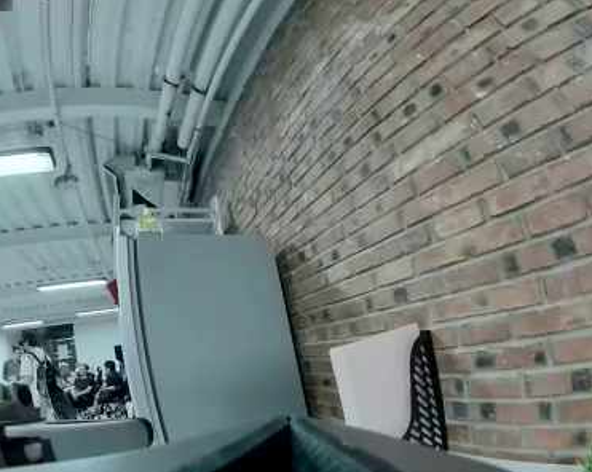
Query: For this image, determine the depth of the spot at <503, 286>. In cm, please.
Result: 37.2 cm
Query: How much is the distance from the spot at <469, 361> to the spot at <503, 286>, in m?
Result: 0.172 m
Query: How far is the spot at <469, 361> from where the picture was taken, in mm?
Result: 396 mm
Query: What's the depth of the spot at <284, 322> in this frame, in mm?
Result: 823 mm
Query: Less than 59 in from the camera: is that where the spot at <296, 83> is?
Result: yes
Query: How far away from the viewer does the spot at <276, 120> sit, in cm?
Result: 107.3 cm
